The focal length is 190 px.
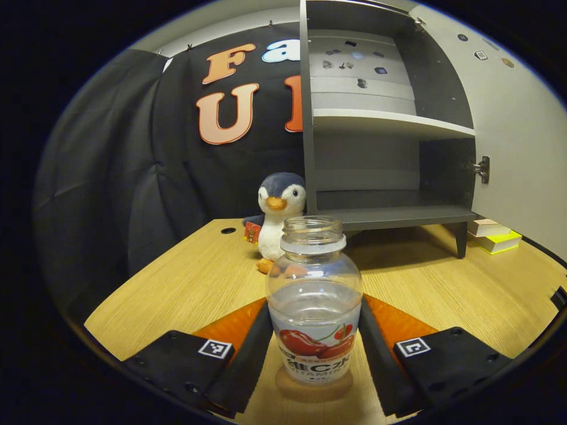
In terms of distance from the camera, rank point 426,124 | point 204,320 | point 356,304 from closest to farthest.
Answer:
point 356,304
point 426,124
point 204,320

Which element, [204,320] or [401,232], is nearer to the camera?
[204,320]

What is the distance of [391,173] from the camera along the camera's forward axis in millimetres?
484

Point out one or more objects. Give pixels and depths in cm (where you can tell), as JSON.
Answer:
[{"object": "plush penguin", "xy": [277, 212], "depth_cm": 36.5}, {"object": "light wooden table", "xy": [184, 284], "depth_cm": 37.1}, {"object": "dark grey cabinet", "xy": [385, 147], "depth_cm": 46.5}, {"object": "round brown coaster", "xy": [314, 391]}]

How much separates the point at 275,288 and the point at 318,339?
49 millimetres

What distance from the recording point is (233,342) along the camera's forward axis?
0.264ft

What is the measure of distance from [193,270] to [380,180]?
0.593m

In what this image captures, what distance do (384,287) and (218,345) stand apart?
32.5cm

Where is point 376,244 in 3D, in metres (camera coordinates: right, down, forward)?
(0.245, 0.096, 0.451)

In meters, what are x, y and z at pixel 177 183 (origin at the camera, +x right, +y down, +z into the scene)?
(-0.551, -0.166, 0.855)

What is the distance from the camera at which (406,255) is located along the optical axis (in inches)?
14.70

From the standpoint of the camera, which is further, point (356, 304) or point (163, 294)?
point (163, 294)

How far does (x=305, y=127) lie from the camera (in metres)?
0.275

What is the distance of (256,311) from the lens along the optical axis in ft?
0.395

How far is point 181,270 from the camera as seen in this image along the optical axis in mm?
429

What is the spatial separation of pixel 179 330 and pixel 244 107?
87.9 centimetres

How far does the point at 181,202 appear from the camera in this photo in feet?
2.913

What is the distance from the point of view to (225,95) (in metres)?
0.698
